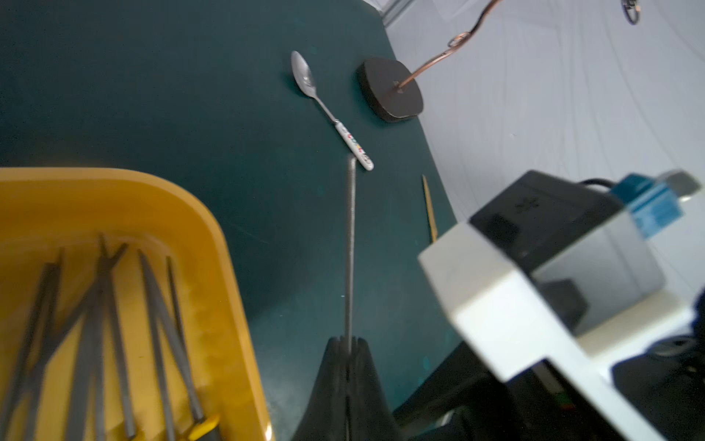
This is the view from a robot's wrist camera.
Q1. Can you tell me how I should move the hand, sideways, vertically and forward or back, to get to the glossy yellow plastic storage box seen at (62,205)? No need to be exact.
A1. Left: 0.15 m; up: 0.03 m; forward: 0.05 m

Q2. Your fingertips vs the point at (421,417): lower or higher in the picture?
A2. Higher

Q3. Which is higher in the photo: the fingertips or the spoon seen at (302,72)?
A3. The spoon seen at (302,72)

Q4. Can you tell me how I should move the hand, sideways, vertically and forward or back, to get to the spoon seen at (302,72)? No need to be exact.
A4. Left: 0.06 m; up: 0.10 m; forward: 0.31 m

